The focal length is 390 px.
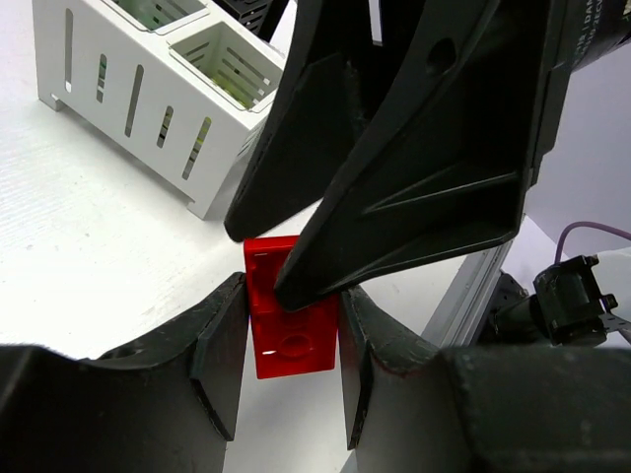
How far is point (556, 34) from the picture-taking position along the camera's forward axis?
0.283 feet

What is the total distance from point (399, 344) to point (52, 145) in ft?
1.235

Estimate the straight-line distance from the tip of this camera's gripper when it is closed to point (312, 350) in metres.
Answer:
0.027

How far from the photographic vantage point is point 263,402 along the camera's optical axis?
1.066 feet

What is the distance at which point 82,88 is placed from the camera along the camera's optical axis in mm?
326

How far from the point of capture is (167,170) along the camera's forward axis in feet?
1.156

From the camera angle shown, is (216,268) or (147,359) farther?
(216,268)

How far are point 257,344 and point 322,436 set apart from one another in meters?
0.234

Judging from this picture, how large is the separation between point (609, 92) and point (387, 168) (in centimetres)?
64.4

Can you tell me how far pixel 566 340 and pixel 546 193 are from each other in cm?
34.9

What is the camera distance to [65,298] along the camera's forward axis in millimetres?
291

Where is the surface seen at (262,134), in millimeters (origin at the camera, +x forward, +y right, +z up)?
(142, -17, 39)

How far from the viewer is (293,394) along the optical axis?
0.341 metres

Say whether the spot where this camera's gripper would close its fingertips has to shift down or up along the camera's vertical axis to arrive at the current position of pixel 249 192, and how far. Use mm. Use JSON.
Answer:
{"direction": "up", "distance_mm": 34}

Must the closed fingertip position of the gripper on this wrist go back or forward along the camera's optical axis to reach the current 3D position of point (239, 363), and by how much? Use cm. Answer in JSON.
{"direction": "back", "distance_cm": 2.9}

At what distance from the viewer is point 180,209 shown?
37.5cm

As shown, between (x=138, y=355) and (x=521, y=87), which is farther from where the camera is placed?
(x=521, y=87)

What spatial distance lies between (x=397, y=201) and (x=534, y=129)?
1.56 inches

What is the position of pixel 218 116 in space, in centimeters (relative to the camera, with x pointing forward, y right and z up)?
(28.8, -6.7, 9.2)

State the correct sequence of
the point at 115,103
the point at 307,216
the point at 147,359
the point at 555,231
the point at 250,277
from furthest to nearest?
the point at 555,231, the point at 307,216, the point at 115,103, the point at 250,277, the point at 147,359

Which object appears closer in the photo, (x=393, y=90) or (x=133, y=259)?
(x=393, y=90)

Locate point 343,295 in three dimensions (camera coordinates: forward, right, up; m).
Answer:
(0.120, 0.011, -0.017)

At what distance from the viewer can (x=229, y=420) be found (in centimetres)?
10.7

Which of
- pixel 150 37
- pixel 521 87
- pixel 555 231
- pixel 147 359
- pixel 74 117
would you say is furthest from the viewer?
pixel 555 231

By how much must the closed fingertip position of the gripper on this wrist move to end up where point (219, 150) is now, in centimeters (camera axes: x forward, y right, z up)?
(16.0, -6.6, 8.9)

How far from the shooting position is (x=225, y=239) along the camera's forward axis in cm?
38.3
